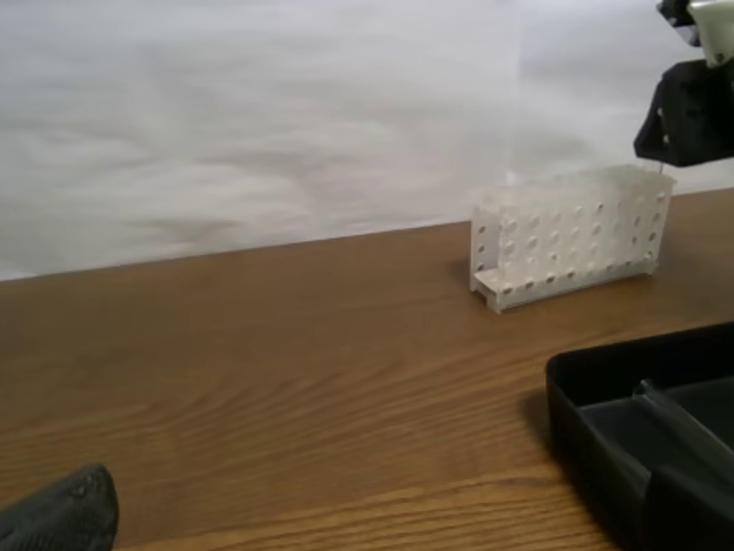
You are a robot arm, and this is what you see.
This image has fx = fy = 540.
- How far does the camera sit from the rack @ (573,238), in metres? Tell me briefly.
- The estimated depth of the rack @ (573,238) from the camera is 0.48 metres.
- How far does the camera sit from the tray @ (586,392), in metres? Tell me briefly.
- The estimated depth of the tray @ (586,392) from the camera is 0.36 metres.
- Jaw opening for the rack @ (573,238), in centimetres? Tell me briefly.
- The rack @ (573,238) measures 11 centimetres across.
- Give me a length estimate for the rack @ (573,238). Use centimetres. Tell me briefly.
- Judging from the image, the rack @ (573,238) is about 18 centimetres long.
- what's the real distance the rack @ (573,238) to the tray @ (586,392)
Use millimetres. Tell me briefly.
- The distance from the rack @ (573,238) to the tray @ (586,392) is 170 millimetres.
